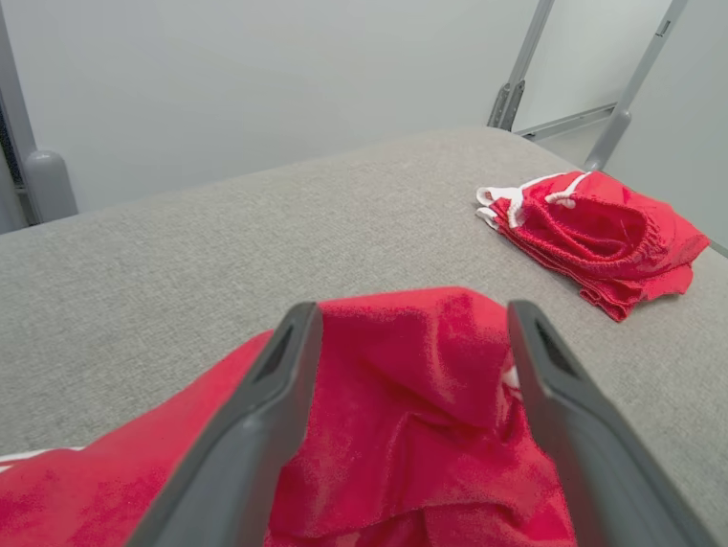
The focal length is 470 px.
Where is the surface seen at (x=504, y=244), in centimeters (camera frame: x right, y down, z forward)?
(11.0, -2.3, 35.7)

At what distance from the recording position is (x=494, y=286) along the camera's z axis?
0.32 m

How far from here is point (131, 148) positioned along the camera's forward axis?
621 mm

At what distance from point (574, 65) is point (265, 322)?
4.305 ft

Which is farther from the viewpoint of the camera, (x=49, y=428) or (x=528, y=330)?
(x=49, y=428)

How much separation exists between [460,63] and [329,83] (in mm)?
329

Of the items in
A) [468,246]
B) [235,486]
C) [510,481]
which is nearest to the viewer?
[235,486]

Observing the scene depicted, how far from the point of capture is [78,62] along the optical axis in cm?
53.1

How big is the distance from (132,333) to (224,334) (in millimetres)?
43

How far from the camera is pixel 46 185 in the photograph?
1.882 ft

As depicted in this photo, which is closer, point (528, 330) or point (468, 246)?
point (528, 330)

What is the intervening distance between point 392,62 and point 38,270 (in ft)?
2.27

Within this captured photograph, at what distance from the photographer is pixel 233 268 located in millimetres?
292

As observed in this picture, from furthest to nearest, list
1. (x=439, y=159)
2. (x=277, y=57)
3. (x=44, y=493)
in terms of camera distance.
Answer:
(x=277, y=57) > (x=439, y=159) > (x=44, y=493)

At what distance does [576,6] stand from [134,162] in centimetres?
103.9

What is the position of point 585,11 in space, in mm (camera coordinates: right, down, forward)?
(555, -659, 1111)

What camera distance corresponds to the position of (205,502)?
6.5cm

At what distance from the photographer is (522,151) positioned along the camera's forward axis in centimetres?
52.5

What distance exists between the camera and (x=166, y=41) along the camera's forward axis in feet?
1.88

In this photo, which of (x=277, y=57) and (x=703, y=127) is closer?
(x=277, y=57)

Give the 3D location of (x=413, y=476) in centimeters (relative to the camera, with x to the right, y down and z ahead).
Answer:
(1.4, 5.5, 12.6)

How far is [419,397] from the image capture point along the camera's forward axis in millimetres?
121

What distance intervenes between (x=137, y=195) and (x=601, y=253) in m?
0.59
